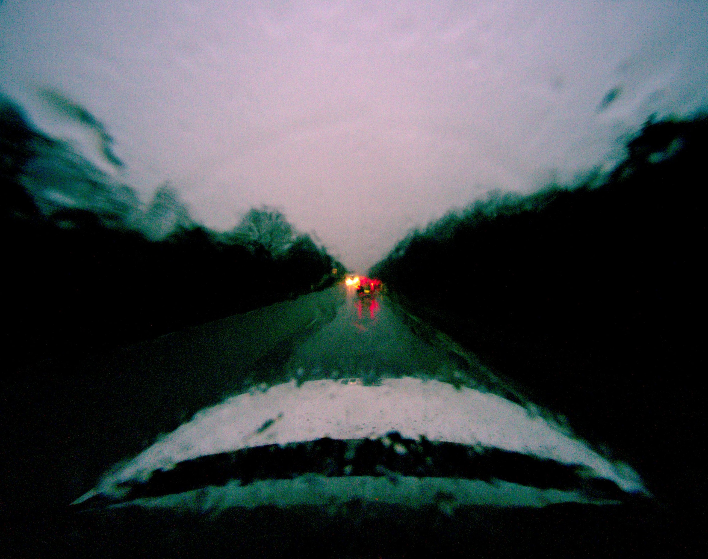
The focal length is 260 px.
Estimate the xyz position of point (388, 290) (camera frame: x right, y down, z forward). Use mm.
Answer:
(3817, 1578, 34581)

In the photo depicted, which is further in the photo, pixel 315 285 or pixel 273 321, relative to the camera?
pixel 315 285

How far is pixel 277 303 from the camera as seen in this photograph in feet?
59.1

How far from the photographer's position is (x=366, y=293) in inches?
920

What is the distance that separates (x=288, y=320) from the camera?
10.1 meters

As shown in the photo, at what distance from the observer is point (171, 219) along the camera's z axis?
586 inches

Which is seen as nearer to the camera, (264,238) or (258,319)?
(258,319)

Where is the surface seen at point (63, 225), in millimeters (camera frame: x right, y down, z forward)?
(-11781, -2046, 10554)

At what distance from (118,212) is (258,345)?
10332mm

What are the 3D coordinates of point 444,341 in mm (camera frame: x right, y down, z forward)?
(2104, 1547, 6501)

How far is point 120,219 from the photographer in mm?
11949

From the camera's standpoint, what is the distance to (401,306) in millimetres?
14619

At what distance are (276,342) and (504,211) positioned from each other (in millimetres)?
14710

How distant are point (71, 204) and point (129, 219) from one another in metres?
1.96

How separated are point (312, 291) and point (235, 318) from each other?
23421mm

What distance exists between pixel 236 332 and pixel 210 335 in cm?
71

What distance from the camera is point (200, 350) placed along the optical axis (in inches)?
233

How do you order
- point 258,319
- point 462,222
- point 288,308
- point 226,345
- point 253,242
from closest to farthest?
point 226,345 → point 258,319 → point 288,308 → point 462,222 → point 253,242

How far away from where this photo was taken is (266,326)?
29.6 ft

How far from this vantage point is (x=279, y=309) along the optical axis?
45.4 feet

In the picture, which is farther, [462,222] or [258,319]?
[462,222]

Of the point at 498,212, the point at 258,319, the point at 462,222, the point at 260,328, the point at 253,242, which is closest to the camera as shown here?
the point at 260,328

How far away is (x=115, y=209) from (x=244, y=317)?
7298 millimetres
